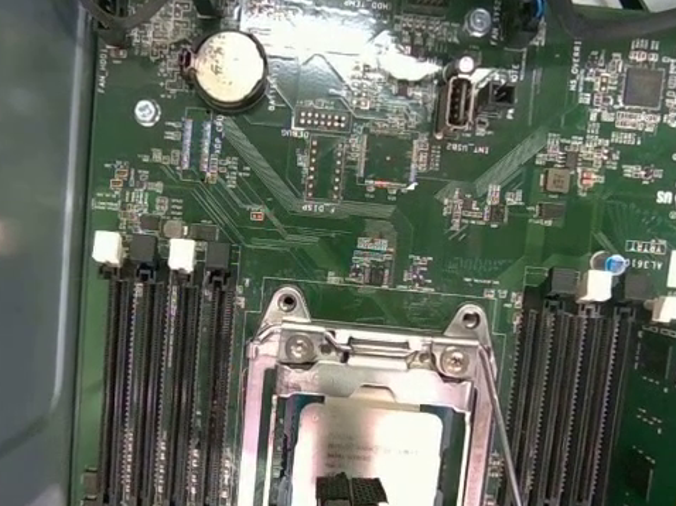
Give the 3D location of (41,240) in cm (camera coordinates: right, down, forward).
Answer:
(-8.0, -0.3, 14.7)

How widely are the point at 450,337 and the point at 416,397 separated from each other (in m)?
0.021

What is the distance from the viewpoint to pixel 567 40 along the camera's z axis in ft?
0.570

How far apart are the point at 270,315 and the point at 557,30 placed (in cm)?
12.2

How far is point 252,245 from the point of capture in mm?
170

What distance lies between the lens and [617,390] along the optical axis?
0.562 ft

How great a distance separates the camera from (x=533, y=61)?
17.3 cm

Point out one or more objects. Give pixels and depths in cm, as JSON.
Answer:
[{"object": "cpu", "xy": [368, 447], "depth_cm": 16.5}]

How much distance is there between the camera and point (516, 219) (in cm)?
17.4

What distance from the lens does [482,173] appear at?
173 mm

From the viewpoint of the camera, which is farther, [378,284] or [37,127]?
[378,284]

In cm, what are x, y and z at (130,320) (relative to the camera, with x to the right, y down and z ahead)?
(-6.3, 2.0, 16.6)

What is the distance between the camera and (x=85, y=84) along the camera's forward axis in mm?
164

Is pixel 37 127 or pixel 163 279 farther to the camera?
pixel 163 279

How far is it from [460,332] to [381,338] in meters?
0.025

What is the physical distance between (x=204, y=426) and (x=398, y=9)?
13.9 centimetres

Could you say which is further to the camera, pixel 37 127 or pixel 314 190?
pixel 314 190

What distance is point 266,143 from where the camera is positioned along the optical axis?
0.557 ft
